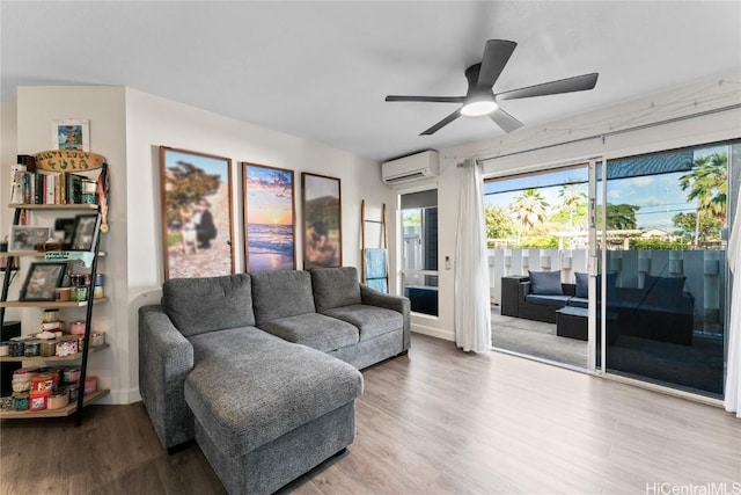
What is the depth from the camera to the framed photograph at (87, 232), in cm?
221.3
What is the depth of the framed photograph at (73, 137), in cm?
225.2
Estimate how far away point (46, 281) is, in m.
2.137
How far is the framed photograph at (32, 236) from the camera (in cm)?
208.0
